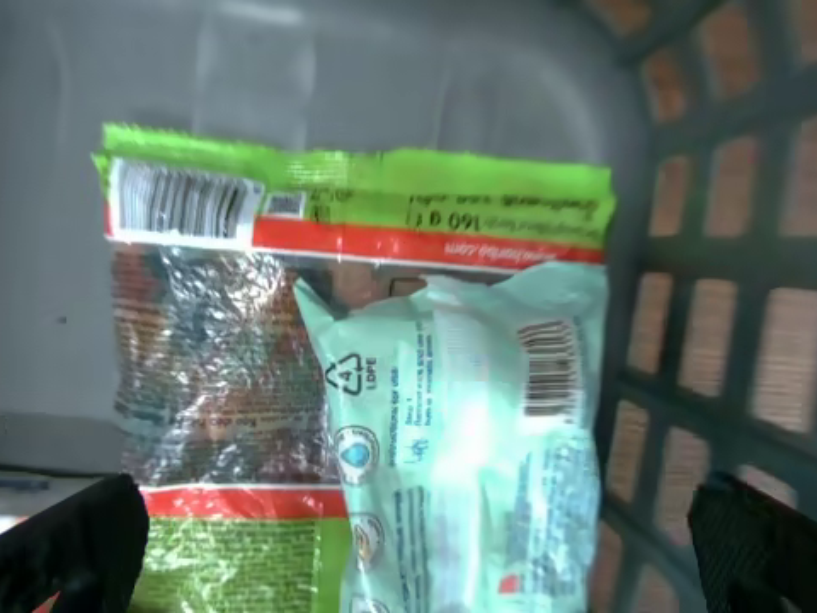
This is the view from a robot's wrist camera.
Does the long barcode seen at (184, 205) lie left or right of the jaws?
Left
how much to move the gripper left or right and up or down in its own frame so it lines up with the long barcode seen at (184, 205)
Left 64 millimetres, up 31 millimetres
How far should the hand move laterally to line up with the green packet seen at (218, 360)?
Left 56 millimetres
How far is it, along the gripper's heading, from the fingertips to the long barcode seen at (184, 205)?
Approx. 77 millimetres
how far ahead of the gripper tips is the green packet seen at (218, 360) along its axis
Approx. 62 millimetres
